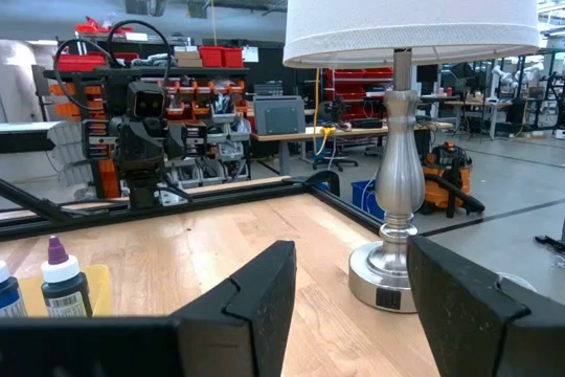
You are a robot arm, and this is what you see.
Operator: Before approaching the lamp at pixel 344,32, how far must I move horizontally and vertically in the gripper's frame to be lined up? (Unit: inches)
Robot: Right 0.3 inches, up 3.1 inches
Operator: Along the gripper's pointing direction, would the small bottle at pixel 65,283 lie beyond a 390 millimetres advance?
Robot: Nope
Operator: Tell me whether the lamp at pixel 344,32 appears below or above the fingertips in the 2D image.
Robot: Above
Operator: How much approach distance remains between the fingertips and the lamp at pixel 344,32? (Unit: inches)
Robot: 7.6 inches
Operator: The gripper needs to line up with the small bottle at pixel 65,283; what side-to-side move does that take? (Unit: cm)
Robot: Left 24.6 centimetres
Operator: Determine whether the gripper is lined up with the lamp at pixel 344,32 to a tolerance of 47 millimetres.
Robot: Nope
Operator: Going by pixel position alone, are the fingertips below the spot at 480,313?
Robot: Nope
